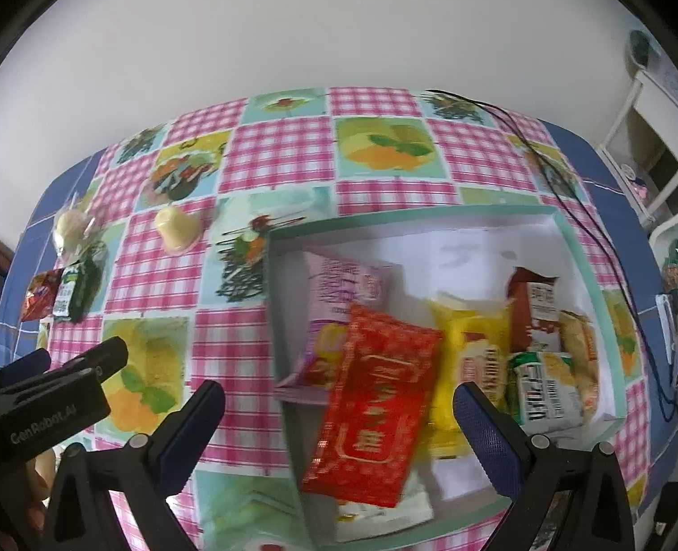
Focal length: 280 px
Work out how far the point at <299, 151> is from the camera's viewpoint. 11.0 in
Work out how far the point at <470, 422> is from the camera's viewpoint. 3.3 in
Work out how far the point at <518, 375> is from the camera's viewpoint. 5.4 in
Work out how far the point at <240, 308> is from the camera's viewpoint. 8.1 in
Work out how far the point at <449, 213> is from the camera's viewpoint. 8.5 in
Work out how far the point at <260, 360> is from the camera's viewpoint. 7.4 in
